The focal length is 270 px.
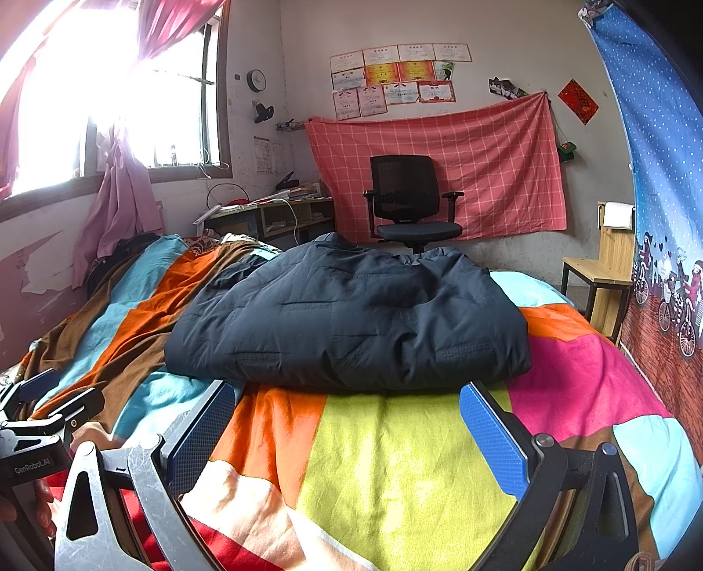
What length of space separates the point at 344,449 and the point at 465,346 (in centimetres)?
15.9

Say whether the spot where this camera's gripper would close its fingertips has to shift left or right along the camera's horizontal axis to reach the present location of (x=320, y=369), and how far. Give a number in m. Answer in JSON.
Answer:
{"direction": "left", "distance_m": 0.027}

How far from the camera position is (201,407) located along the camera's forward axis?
0.086 m

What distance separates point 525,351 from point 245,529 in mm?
313

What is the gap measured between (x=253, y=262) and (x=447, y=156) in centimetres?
171.7

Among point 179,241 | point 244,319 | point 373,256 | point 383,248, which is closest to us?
point 244,319

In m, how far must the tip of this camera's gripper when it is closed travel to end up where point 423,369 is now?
0.151

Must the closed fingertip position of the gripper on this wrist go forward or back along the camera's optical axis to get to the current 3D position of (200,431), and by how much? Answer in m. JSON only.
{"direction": "back", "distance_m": 0.050}

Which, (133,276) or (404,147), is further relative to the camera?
(404,147)

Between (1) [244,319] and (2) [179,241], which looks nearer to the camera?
(1) [244,319]

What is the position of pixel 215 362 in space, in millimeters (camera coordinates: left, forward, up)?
(174, 329, -76)

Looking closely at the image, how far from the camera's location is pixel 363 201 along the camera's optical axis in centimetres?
189.5

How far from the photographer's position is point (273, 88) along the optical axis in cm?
158.6

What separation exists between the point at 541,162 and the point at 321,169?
5.557 feet

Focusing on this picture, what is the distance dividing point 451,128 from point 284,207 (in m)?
1.333

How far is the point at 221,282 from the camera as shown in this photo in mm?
469

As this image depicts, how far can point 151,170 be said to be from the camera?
857 mm

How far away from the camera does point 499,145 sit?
57.31 inches

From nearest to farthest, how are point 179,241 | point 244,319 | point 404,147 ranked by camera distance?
point 244,319
point 179,241
point 404,147

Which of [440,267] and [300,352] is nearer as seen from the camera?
[300,352]

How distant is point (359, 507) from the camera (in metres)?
0.188

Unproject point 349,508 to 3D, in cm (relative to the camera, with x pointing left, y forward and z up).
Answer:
(-0.4, 18.8, -17.7)

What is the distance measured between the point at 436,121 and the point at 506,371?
6.404 ft

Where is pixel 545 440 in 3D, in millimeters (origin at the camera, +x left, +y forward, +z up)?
(-63, 60, -43)

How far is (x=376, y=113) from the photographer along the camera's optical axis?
65.84 inches

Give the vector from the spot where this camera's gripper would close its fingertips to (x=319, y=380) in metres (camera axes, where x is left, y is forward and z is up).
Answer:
(0.031, 0.169, -0.049)

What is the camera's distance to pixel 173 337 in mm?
381
